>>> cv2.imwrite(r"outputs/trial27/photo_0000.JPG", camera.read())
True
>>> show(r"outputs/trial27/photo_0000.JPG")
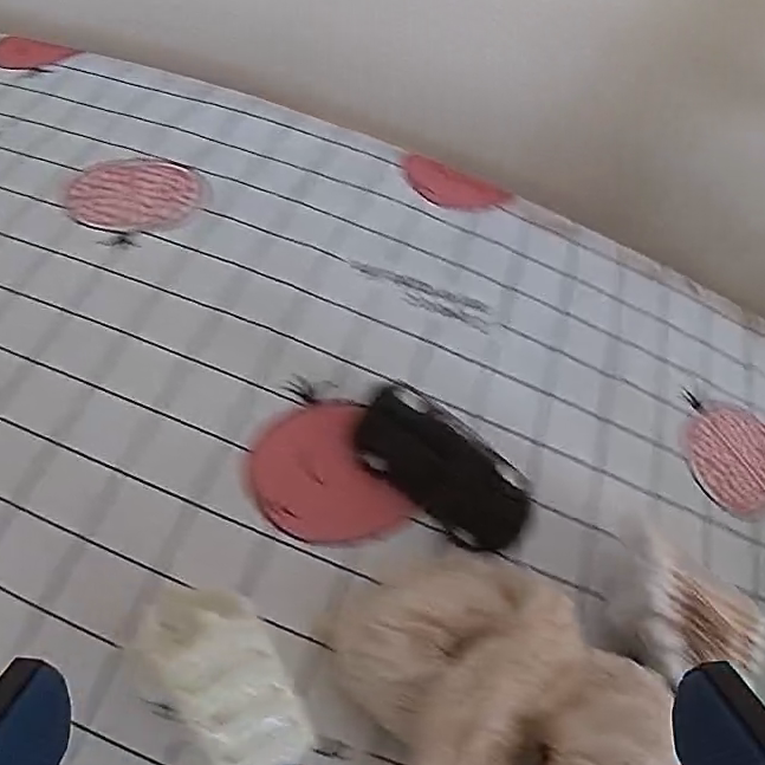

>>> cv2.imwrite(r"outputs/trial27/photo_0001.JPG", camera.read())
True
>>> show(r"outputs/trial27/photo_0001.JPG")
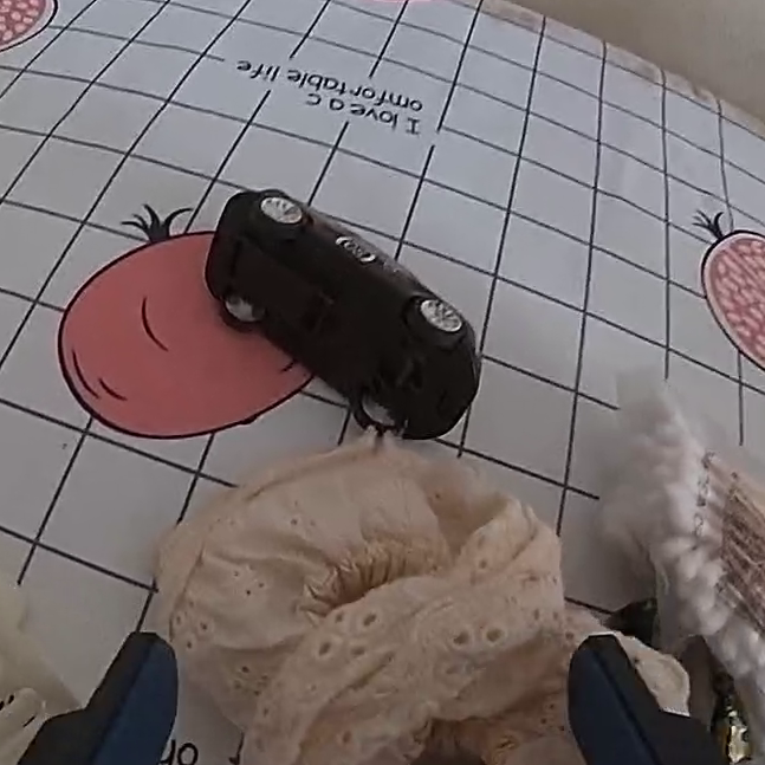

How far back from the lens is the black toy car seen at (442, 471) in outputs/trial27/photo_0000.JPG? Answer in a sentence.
Along the camera's viewing axis, the black toy car seen at (442, 471) in outputs/trial27/photo_0000.JPG is 251mm out.
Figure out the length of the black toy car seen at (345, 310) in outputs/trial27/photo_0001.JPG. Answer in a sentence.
Judging from the image, the black toy car seen at (345, 310) in outputs/trial27/photo_0001.JPG is about 73mm long.
